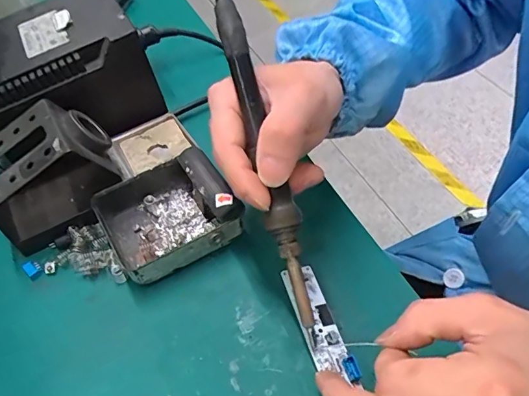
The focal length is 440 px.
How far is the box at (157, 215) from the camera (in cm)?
31.9
